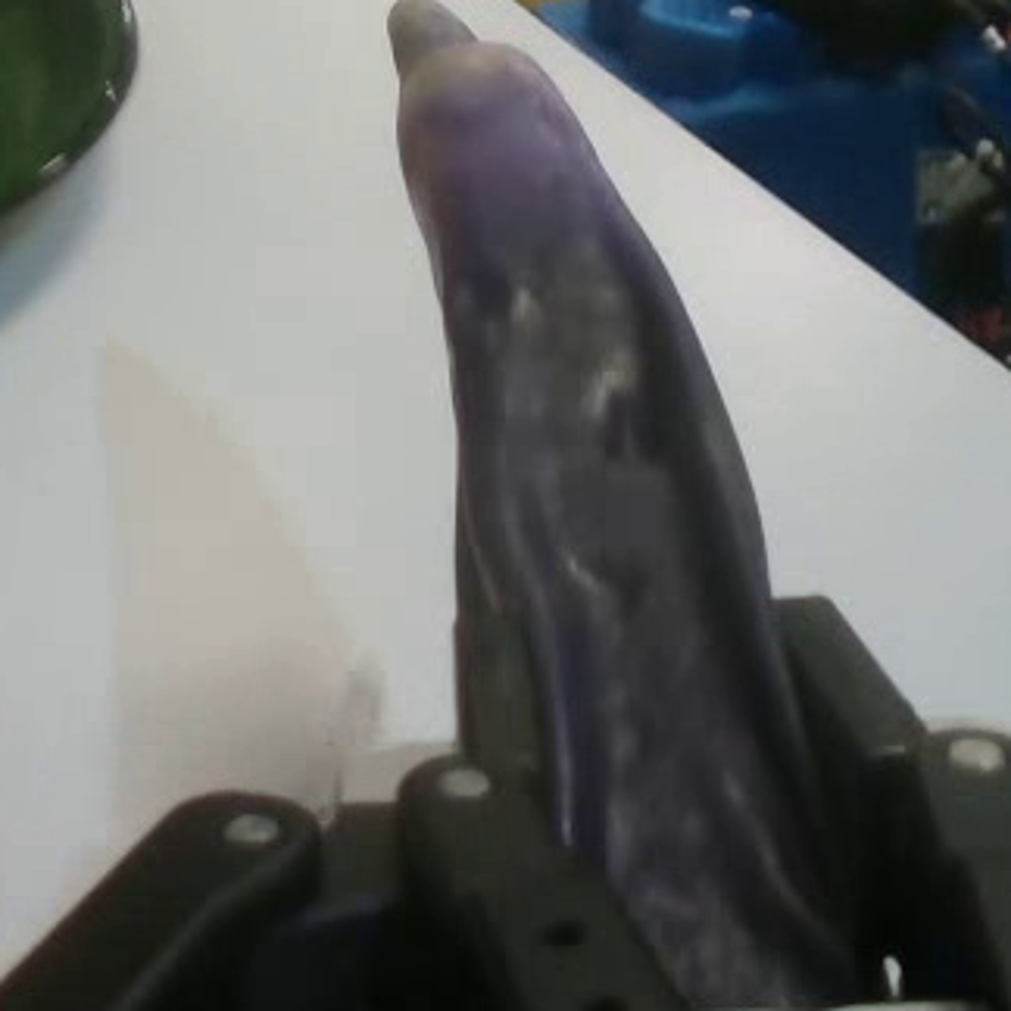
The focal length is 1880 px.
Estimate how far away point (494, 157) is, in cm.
21.2
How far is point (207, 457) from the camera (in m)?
0.370
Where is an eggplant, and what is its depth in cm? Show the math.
Position in the image: (603, 585)
Edges: (457, 542), (748, 472)
Apparent span = sqrt((748 - 457)^2 + (542 - 472)^2) = 299 px
True span: about 2.9 cm
Depth = focal length * true span / apparent span = 1880 * 2.9 / 299 = 18.2 cm
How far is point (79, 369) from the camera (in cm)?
39.0
